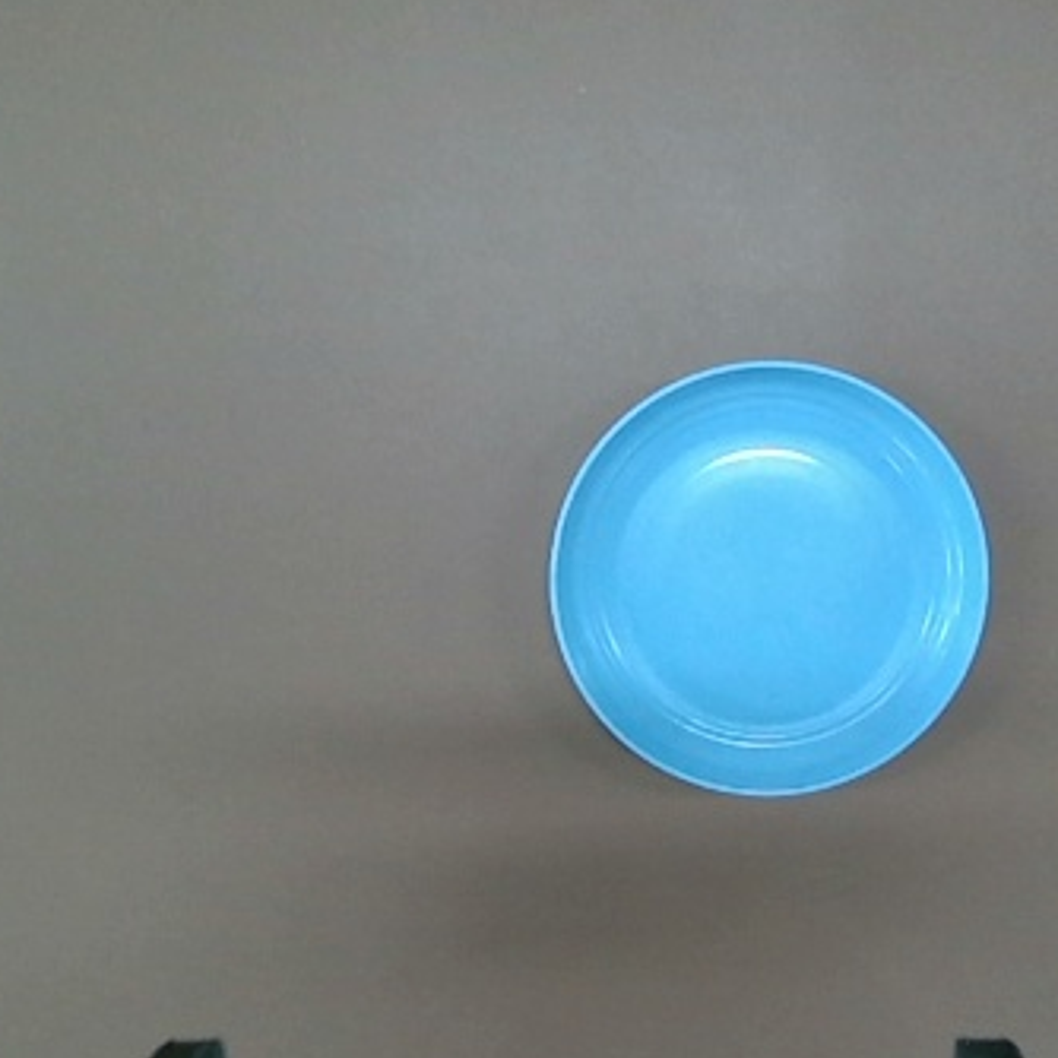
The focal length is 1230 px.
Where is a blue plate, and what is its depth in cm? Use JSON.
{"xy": [771, 543], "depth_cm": 56.8}
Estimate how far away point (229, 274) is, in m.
0.556
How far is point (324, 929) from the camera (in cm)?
59.7
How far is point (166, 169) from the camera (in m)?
0.549
